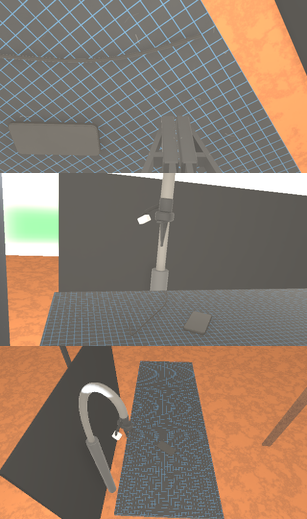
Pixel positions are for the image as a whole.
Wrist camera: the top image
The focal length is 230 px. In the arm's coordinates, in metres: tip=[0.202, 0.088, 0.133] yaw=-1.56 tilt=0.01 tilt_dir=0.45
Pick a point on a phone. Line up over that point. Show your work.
Phone: at (55, 138)
Going straight down, the gripper lands at: (162, 13)
Offset right in the image ≈ -0.169 m
Offset up in the image ≈ -0.197 m
Image right, in the arm's axes = (cos(yaw), sin(yaw)) = (cos(-1.56), sin(-1.56)) = (0.011, -1.000)
Image up, in the arm's axes = (-sin(yaw), cos(yaw)) = (1.000, 0.011)
Move = offset right × image right + offset up × image up = -0.169 × (0.011, -1.000) + (-0.197) × (1.000, 0.011) = (-0.199, 0.167) m
Goal = tip + move = (0.202, 0.088) + (-0.199, 0.167) = (0.003, 0.255) m
Length of the move = √((-0.199)² + 0.167²) = 0.260 m
Lined up to begin with (within 0.02 m)? 0.260 ≥ 0.02, so no
